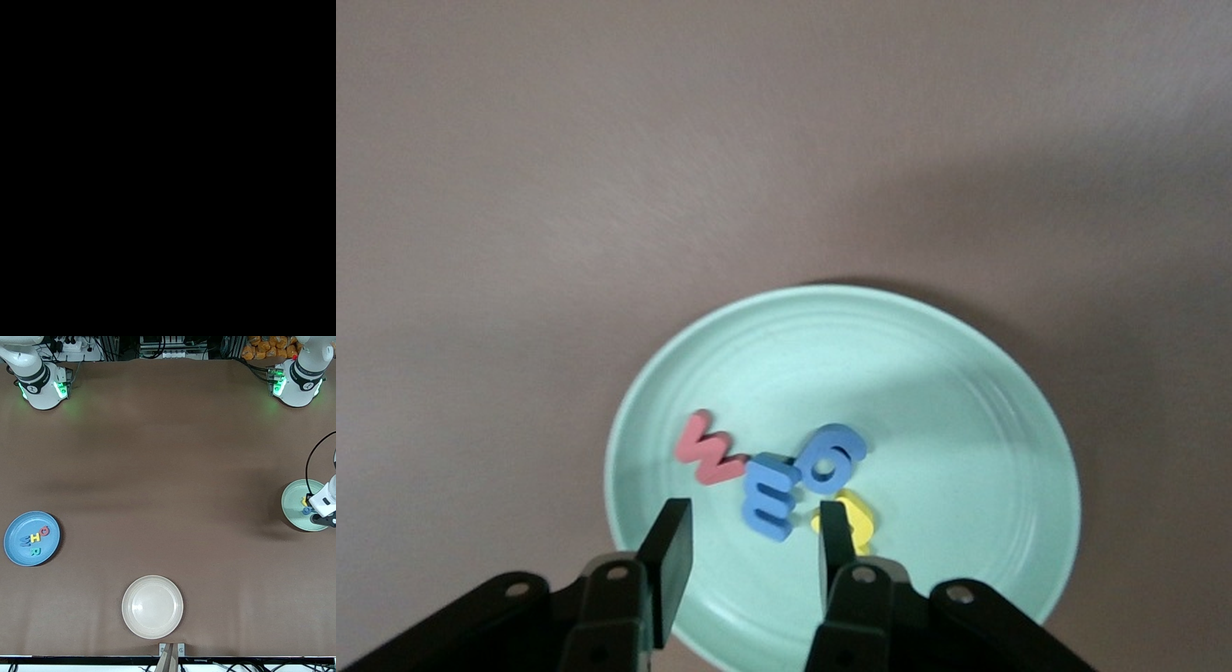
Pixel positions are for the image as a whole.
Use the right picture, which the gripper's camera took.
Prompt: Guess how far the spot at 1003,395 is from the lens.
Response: 0.216m.

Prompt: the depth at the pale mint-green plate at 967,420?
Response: 0.231m.

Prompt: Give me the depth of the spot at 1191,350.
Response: 0.216m.

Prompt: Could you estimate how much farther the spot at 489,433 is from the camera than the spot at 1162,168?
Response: 0.075m.

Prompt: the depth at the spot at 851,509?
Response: 0.245m.

